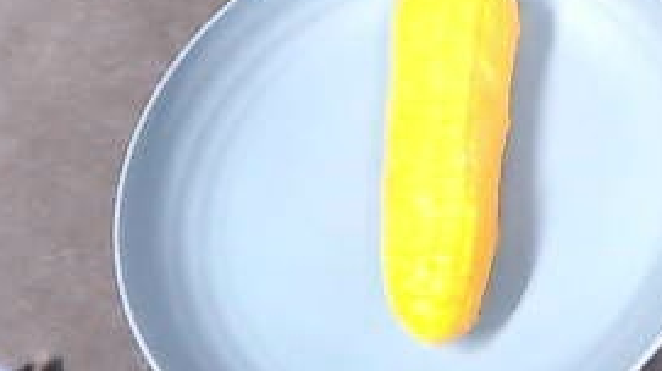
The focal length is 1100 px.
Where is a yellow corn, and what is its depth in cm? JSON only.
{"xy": [455, 18], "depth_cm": 35.5}
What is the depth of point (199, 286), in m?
0.37
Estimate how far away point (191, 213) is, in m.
0.38
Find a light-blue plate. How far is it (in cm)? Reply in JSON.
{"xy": [250, 208], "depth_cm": 38.2}
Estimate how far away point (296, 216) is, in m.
0.38
